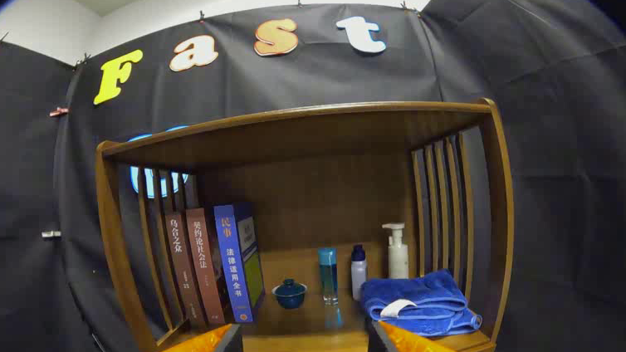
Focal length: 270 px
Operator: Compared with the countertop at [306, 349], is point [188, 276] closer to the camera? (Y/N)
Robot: N
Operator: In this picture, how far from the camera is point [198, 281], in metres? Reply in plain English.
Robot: Point [198, 281] appears at a camera distance of 0.486 m.
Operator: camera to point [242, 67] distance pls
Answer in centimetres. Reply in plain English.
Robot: From the lens, point [242, 67] is about 90.6 cm away.
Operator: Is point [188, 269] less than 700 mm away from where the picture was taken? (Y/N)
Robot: Y
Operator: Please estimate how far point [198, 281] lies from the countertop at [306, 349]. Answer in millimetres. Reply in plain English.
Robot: In the real scene, point [198, 281] and the countertop at [306, 349] are separated by 272 mm, point to point.
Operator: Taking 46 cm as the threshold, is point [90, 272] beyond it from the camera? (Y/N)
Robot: Y
